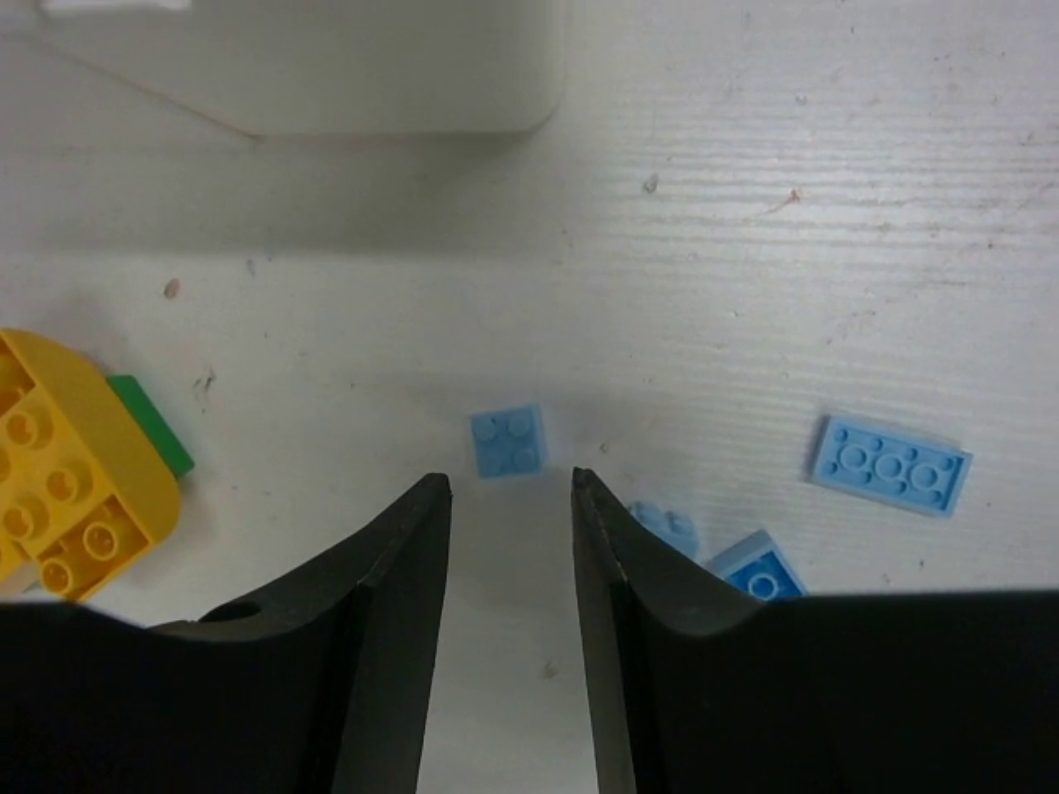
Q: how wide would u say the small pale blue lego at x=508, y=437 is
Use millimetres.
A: 17 mm.
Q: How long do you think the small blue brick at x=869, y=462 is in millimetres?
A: 32 mm.
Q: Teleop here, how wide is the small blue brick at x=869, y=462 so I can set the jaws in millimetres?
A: 16 mm.
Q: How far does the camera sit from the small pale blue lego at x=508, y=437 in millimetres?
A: 162 mm.
